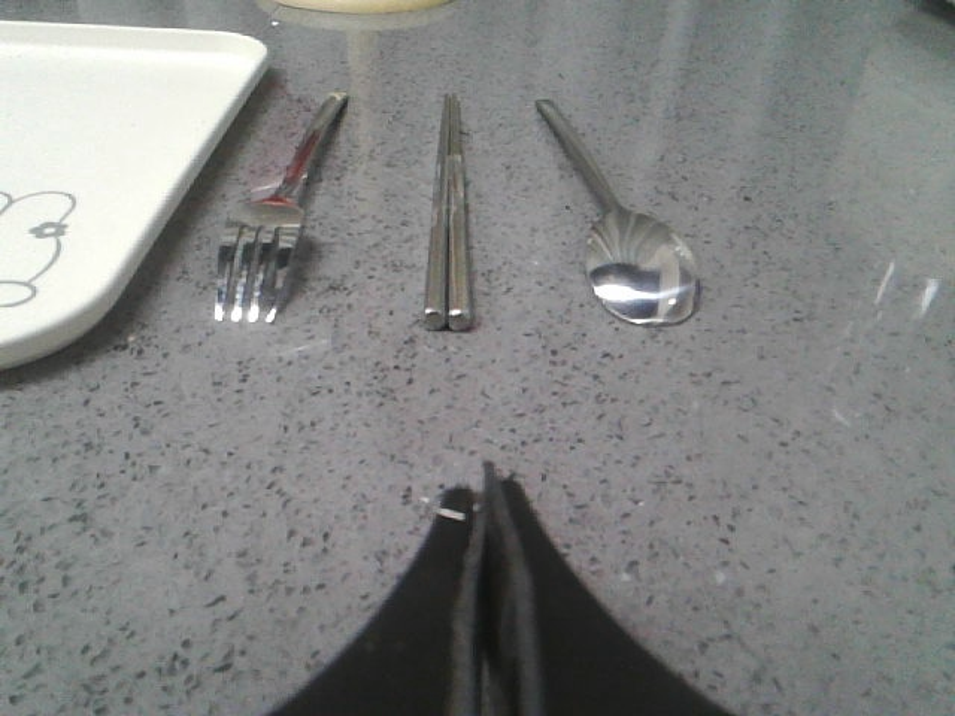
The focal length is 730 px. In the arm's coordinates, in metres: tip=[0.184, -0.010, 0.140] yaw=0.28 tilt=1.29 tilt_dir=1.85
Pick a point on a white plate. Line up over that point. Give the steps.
White plate: at (114, 112)
Where the gripper would land: (492, 661)
Error right in the image ≈ -0.162 m
Error up in the image ≈ 0.245 m
Image right, in the arm's axes = (cos(yaw), sin(yaw)) = (cos(0.28), sin(0.28)) = (0.961, 0.276)
Image up, in the arm's axes = (-sin(yaw), cos(yaw)) = (-0.276, 0.961)
Move = error right * image right + error up * image up = -0.162 * (0.961, 0.276) + 0.245 * (-0.276, 0.961) = (-0.223, 0.191) m
Target = tip + move = (0.184, -0.010) + (-0.223, 0.191) = (-0.039, 0.181) m
Distance to move = sqrt((-0.223)^2 + 0.191^2) = 0.294 m
Lined up before moving (within 0.02 m)? 0.294 >= 0.02, so no
